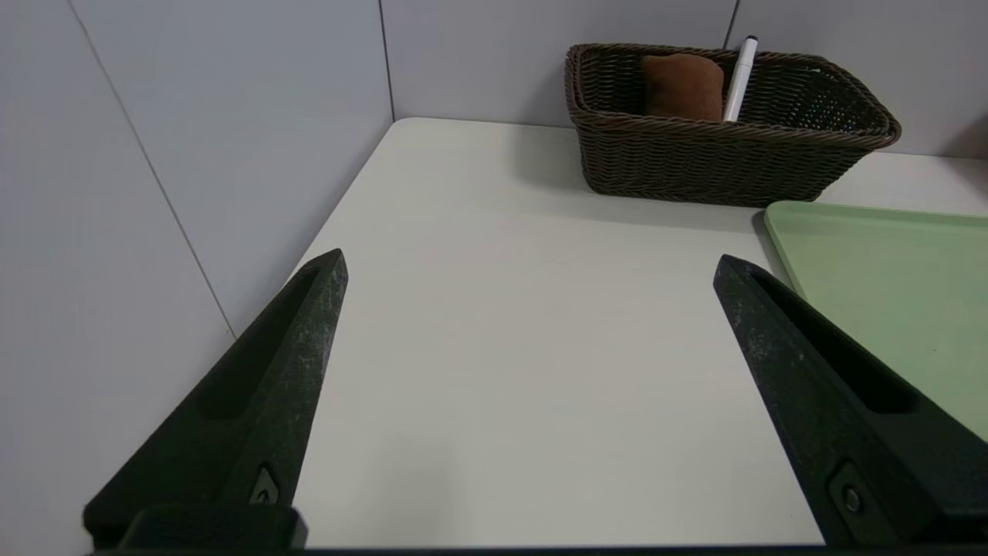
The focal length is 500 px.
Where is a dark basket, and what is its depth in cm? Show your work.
Pixel: (718, 159)
Opposite edges: (571, 118), (899, 137)
Size in the image = √((899 − 571)² + (137 − 118)²) = 329 px
True size ≈ 28.1 cm
Distance = focal length × true size ÷ size in the image = 500 × 28.1 ÷ 329 = 42.7 cm
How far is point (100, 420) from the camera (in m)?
0.27
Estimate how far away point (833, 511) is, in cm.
8.1
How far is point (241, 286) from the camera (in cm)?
38.4
